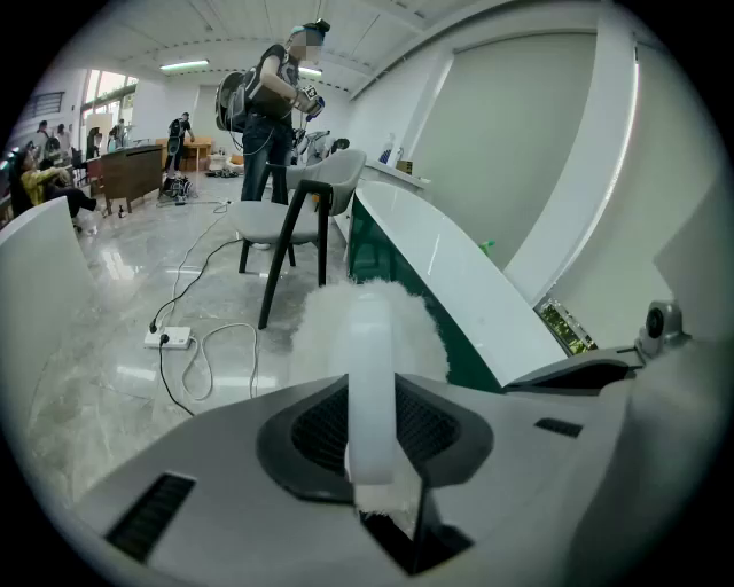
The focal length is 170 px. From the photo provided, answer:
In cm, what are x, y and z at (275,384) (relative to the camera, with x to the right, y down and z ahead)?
(-33.8, 34.2, 54.3)

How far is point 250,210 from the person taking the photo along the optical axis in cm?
59.3

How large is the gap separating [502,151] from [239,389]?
1.767 m

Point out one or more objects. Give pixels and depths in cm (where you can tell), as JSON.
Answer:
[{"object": "person", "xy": [270, 104]}, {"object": "chair", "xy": [301, 201], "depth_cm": 46.5}, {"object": "handle", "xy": [369, 391], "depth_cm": 9.0}, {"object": "bathtub", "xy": [459, 276], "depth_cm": 84.3}]

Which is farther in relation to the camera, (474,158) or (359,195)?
(474,158)

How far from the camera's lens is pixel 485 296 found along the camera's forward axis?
74.4 cm

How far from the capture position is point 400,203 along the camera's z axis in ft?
2.726

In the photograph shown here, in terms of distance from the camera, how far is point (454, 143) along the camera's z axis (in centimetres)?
102.1

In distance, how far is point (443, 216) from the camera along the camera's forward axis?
0.908 metres

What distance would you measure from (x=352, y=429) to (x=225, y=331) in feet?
2.635

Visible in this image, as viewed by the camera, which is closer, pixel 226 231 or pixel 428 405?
pixel 428 405

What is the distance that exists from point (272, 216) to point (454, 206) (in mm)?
1119

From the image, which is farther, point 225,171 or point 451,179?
point 225,171

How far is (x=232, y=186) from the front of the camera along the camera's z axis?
2306 millimetres

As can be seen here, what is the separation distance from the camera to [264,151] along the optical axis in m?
0.741

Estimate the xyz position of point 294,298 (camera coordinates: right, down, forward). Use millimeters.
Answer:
(-405, 40, 901)

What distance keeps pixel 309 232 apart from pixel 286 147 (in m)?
0.758

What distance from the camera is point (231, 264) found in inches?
36.16
